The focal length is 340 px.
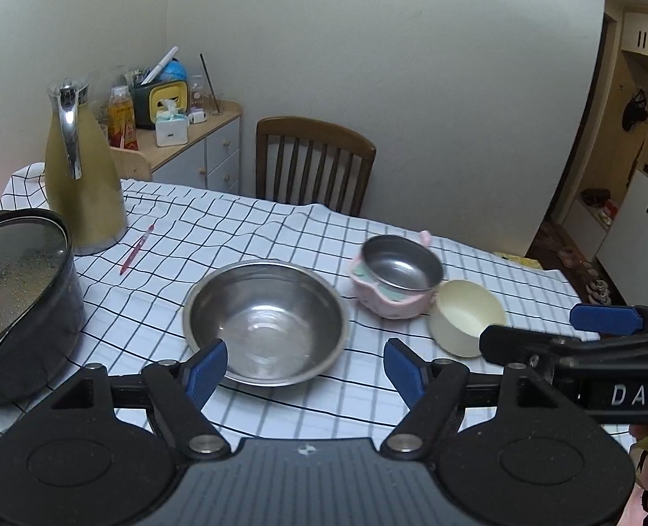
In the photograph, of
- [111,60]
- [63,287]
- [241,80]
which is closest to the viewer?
[63,287]

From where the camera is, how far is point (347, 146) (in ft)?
3.635

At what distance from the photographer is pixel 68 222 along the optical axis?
432 mm

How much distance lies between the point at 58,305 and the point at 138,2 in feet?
3.603

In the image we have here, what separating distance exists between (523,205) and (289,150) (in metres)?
0.974

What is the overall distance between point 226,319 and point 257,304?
0.049 metres

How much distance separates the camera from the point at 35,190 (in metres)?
0.500

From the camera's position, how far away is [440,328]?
1.380ft

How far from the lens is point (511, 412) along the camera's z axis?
65 millimetres

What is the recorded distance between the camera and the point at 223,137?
1.057m

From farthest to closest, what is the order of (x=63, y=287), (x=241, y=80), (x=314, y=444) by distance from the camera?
1. (x=241, y=80)
2. (x=63, y=287)
3. (x=314, y=444)

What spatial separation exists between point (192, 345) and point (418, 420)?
303mm

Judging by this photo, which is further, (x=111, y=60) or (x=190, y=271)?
(x=111, y=60)

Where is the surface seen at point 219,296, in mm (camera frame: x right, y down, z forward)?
(-132, 43, 414)

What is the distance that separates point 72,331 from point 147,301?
0.126 m

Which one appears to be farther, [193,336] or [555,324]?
[555,324]

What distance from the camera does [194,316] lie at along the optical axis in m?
0.366

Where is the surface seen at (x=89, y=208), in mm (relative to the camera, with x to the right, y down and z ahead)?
(-375, -89, 445)

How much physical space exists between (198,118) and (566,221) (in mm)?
3114

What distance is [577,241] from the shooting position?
2362mm

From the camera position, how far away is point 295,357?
397 millimetres

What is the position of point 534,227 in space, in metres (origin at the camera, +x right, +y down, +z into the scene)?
(0.910, -0.151, 1.251)

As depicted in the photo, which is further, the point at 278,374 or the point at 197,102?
the point at 197,102
